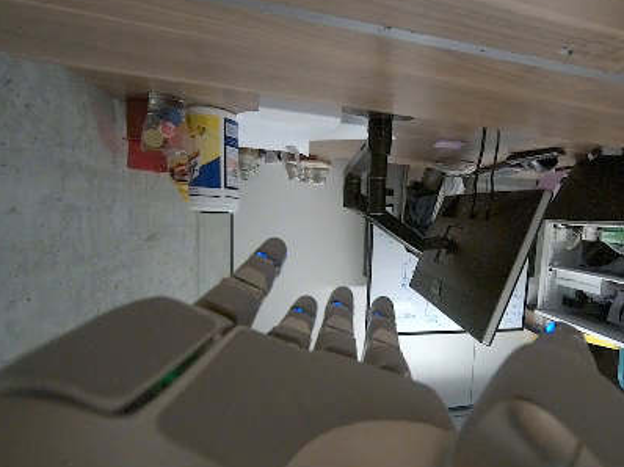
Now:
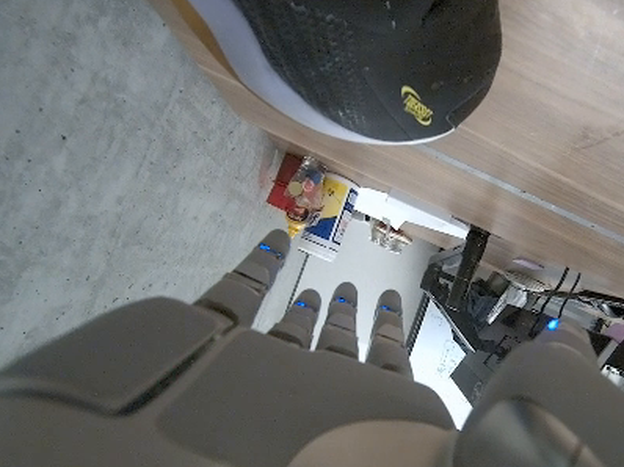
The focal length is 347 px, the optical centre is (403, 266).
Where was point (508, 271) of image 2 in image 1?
[437, 162]
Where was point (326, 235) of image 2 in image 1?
[217, 183]
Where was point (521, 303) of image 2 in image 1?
[460, 191]
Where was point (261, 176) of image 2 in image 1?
[105, 137]
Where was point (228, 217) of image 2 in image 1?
[76, 198]
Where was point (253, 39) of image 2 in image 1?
out of view
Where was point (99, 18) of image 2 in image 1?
out of view
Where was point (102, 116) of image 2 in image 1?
out of view
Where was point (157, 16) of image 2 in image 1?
out of view
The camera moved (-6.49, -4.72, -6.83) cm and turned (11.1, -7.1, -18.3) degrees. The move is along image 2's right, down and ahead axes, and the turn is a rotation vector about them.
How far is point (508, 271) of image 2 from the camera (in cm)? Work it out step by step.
In image 1: (437, 162)
Lens distortion: small, but non-square pixels can throw off triangulation
Depth ≈ 136.7 cm
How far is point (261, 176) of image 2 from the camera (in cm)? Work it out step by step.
In image 1: (105, 137)
Lens distortion: small, but non-square pixels can throw off triangulation
Depth ≈ 90.0 cm
